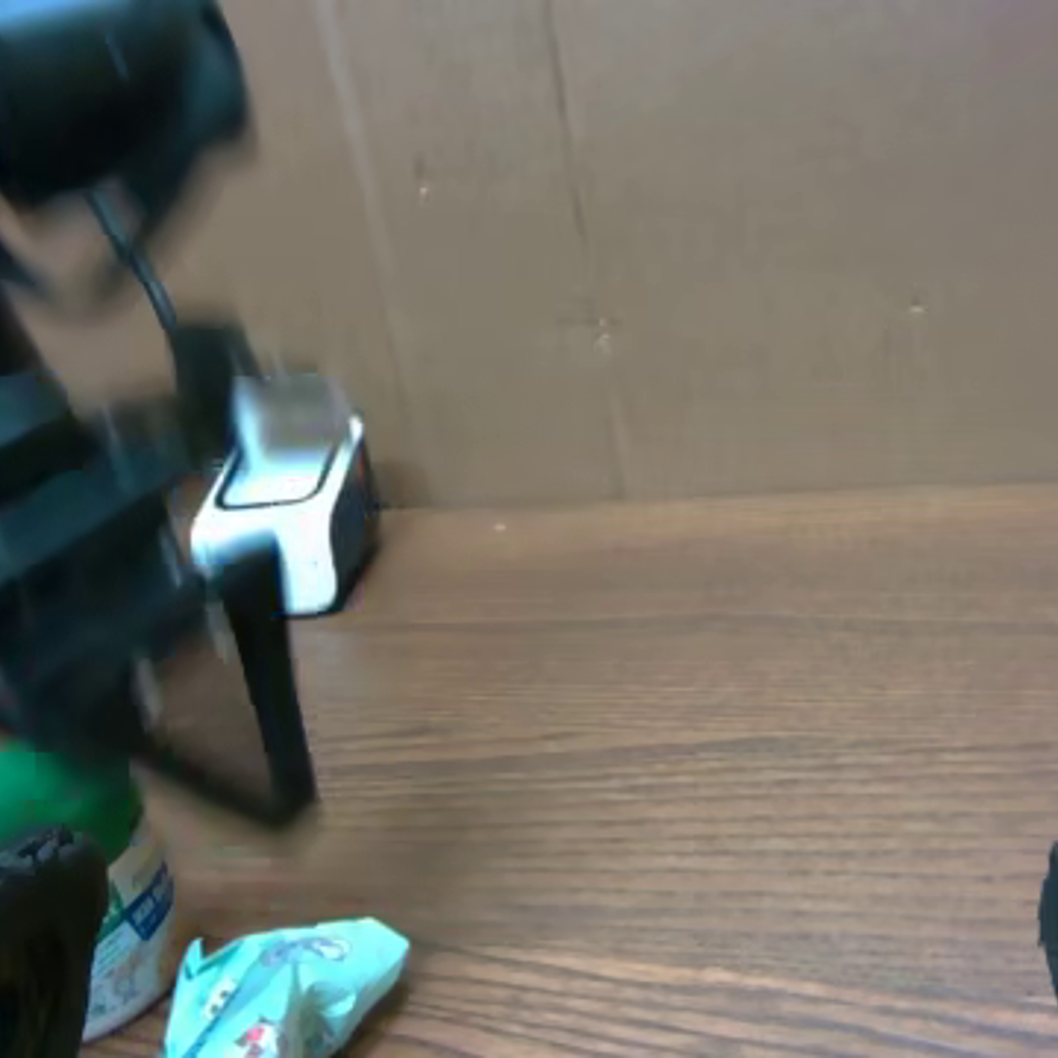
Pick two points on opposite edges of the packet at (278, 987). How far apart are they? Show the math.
Real size ≈ 6.7 cm
Edge pixels: (174, 987), (392, 987)
Size in pixels = 392 - 174 = 218 px
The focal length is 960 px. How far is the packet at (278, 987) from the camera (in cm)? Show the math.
Depth = focal length * real size / size in pixels = 960 * 6.7 / 218 = 29.5 cm
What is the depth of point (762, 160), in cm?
55.2
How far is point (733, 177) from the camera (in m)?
0.561
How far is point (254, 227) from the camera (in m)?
0.654
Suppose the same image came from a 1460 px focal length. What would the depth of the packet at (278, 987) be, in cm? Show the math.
Depth = focal length * real size / size in pixels = 1460 * 6.7 / 218 = 44.9 cm
